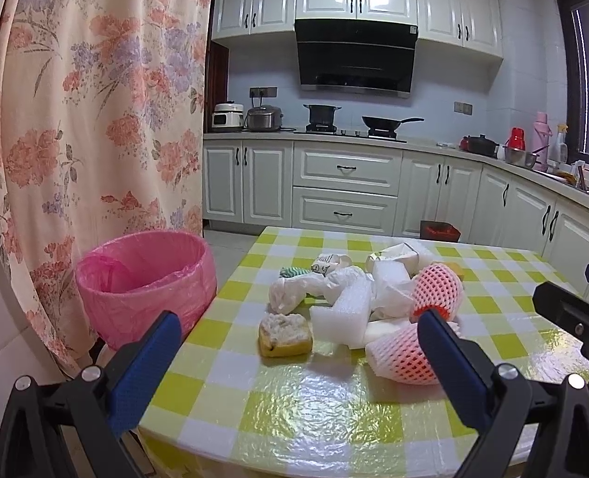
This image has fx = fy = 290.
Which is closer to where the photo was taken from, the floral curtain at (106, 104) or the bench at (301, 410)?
The bench
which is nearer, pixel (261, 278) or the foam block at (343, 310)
The foam block at (343, 310)
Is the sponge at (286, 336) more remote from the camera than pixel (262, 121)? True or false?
False
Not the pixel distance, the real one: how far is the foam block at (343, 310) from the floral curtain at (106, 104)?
23.1 inches
